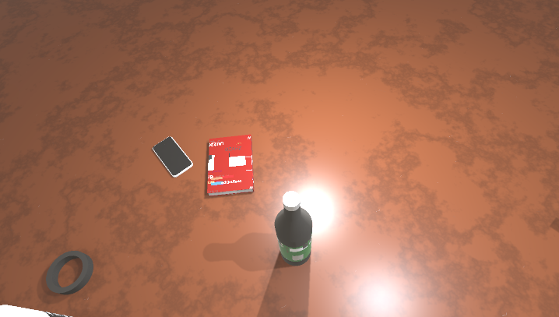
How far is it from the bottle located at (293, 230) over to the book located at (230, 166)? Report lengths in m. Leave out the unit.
0.375

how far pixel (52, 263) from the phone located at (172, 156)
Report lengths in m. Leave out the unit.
0.401

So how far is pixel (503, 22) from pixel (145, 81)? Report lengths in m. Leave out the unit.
1.345

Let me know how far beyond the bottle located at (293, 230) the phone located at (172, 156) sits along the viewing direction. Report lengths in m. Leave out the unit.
0.363

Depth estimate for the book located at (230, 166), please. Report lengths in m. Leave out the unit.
0.910

